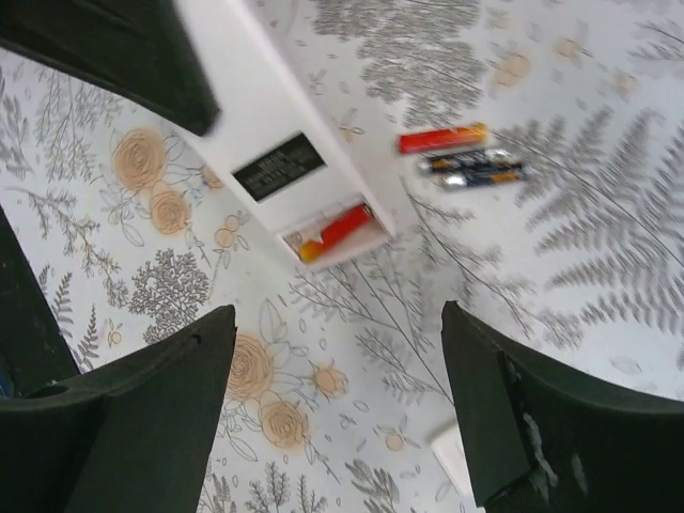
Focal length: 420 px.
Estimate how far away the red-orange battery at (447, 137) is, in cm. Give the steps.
True size ≈ 4.3 cm
Edge pixels: (399, 146), (486, 131)
Size in pixels = √((486 − 399)² + (146 − 131)²) = 88 px
Distance from the camera = focal length × true size ÷ size in pixels = 420 × 4.3 ÷ 88 = 20.5 cm
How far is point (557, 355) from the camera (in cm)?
20.6
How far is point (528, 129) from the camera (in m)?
0.209
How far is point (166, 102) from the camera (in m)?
0.146
